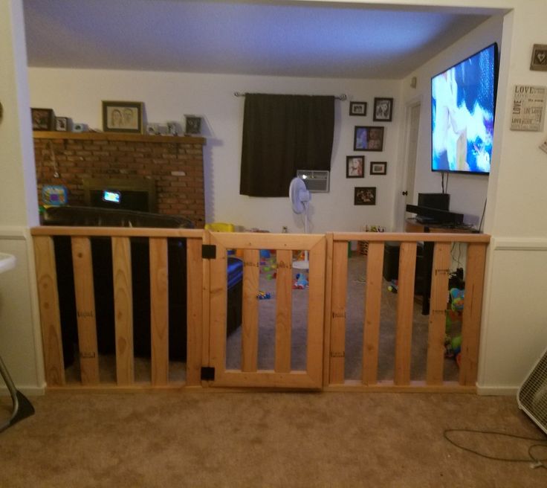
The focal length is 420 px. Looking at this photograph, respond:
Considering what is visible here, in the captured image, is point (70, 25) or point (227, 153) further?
point (227, 153)

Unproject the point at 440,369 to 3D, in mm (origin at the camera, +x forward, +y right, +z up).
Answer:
(2236, 890, -668)

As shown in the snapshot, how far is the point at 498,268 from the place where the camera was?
2121 millimetres

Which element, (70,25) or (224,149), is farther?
(224,149)

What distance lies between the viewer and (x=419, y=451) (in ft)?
5.85

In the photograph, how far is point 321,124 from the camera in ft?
18.3

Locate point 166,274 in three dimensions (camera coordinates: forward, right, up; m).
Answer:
(2.11, -0.54, -0.15)

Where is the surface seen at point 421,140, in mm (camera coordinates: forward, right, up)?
(4840, 1711, 1188)

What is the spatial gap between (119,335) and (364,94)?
15.5 feet

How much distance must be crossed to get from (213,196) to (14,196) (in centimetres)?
391

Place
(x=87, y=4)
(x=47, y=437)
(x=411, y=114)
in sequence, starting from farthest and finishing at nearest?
(x=411, y=114)
(x=87, y=4)
(x=47, y=437)

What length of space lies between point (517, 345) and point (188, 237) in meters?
1.79

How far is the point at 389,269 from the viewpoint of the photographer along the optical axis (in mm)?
4094

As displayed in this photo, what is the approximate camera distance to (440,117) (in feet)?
13.1

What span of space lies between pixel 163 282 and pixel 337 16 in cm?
251

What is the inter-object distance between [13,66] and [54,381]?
1543mm

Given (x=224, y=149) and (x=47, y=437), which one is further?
(x=224, y=149)

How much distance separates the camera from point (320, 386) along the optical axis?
7.20 ft

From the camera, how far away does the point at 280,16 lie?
11.0 feet

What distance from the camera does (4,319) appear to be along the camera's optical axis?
2080mm

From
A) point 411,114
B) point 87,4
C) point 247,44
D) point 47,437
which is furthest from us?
point 411,114

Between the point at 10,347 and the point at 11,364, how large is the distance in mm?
94

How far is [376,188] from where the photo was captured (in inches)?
232
